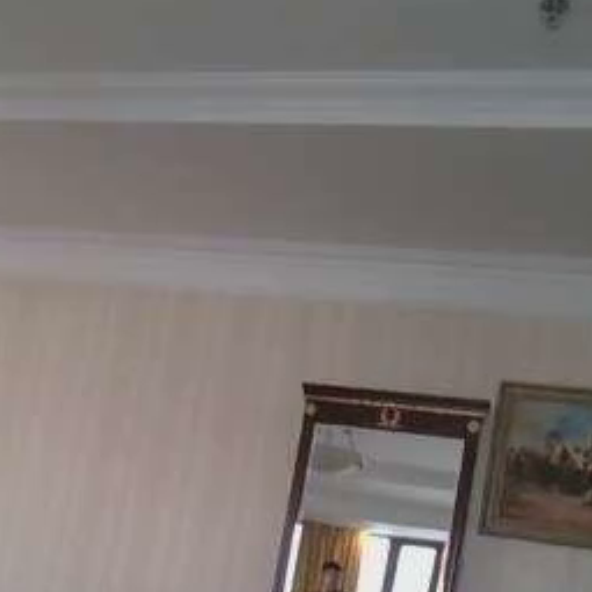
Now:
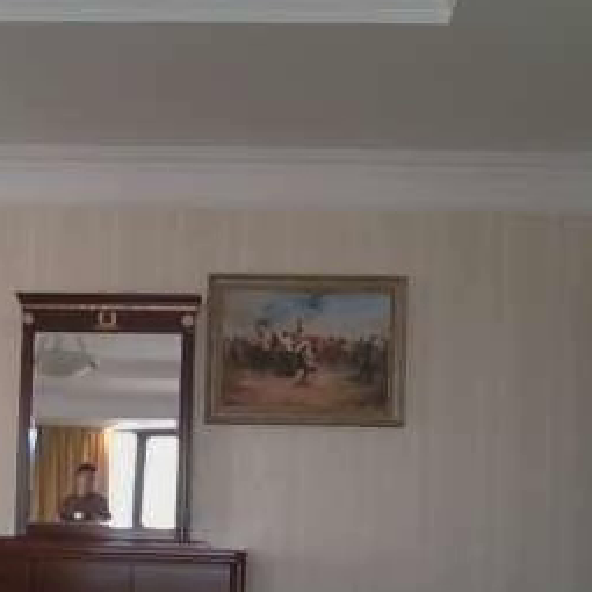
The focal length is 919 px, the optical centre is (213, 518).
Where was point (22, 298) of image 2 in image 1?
[307, 389]
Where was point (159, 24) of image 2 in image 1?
[485, 129]
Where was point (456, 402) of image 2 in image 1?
out of view
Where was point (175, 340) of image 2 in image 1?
[456, 445]
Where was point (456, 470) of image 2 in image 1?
out of view
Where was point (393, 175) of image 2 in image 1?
out of view
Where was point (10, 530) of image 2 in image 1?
out of view
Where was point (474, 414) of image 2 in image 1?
out of view
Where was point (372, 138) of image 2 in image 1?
out of view
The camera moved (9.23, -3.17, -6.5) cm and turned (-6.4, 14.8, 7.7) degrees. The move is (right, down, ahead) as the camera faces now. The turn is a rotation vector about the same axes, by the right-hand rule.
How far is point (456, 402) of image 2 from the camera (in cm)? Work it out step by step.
In image 1: out of view, so can't triangulate
Depth by eye ~ 364.8 cm
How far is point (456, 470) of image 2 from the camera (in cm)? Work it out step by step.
In image 1: out of view, so can't triangulate
Depth by eye ~ 364.3 cm
